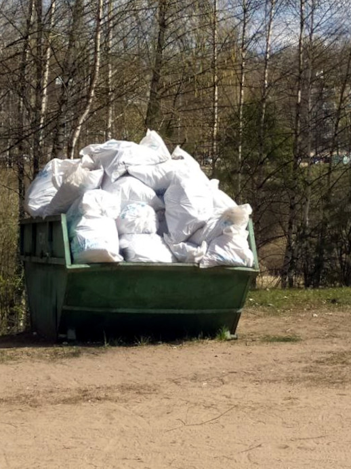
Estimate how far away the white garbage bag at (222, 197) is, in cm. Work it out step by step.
Edges: (210, 179), (232, 208)
Physical span ~ 37.1 cm
Apparent span = sqrt((232 - 210)**2 + (208 - 179)**2) = 36 px
Focal length ~ 860 px
Depth = focal length * physical span / apparent span = 860 * 37.1 / 36 = 886.3 cm
